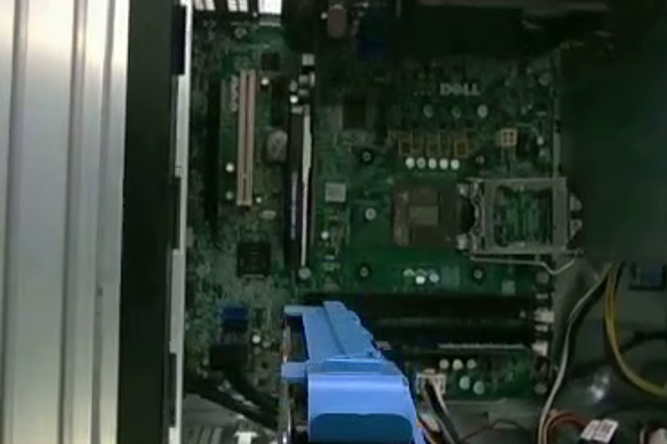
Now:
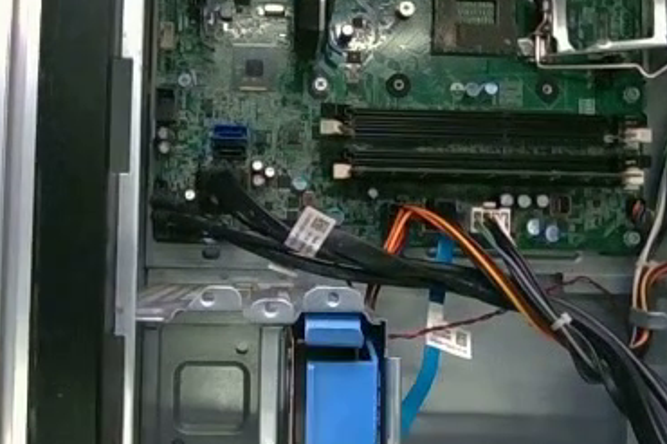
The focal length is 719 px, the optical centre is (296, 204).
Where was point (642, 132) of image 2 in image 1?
[547, 313]
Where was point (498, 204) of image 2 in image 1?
[437, 369]
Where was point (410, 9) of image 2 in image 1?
[373, 214]
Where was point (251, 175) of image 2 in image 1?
[251, 346]
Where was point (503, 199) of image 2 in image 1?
[442, 363]
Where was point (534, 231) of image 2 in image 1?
[465, 386]
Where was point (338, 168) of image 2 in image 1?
hidden
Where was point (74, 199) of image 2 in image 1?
out of view
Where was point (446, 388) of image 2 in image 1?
out of view
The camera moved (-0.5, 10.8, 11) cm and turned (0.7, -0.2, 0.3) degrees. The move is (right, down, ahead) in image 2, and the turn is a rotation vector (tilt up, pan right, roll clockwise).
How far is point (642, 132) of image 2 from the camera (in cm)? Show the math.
Same point in image 1: (547, 313)
Lens distortion: small
With the camera's turn undone = (547, 313) rotated by (-0.7, 0.2, -0.3) degrees = (551, 321)
Parallax in y = 321 - 132 = 189 px
Pixels from centre = 321 - 204 = 117 px
Depth = (focal length * move down - pixels from centre * move ahead) / parallax = (719 * 10.8 - 117 * 11) / 189 = (7765.2 - 1287) / 189 = 6478.2 / 189 = 34.3 cm
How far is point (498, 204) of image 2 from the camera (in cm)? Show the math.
Same point in image 1: (437, 369)
Lens distortion: small
With the camera's turn undone = (437, 369) rotated by (-0.7, 0.2, -0.3) degrees = (441, 378)
Parallax in y = 378 - 204 = 174 px
Pixels from centre = 378 - 204 = 174 px
Depth = (focal length * move down - pixels from centre * move ahead) / parallax = (719 * 10.8 - 174 * 11) / 174 = (7765.2 - 1914) / 174 = 5851.2 / 174 = 33.6 cm
